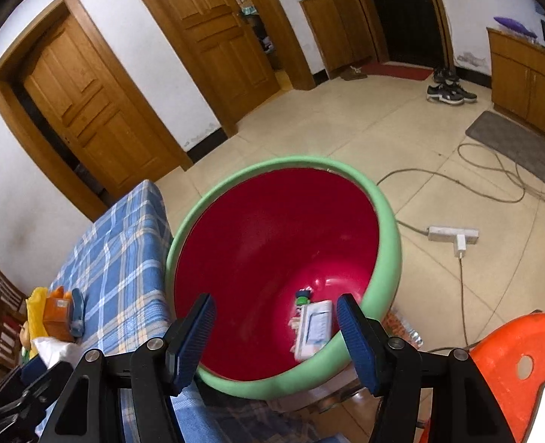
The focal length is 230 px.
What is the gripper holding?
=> The gripper's black fingers are open and don't appear to be holding anything.
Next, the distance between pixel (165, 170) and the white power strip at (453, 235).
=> About 2.088 m.
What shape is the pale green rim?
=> The pale green rim is round.
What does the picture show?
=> A gripper with two black fingers is over a dark red surface with a pale green rim, holding a small white item and a little green-and-white one, in a tiled room with wooden doors and a blue checked cloth.
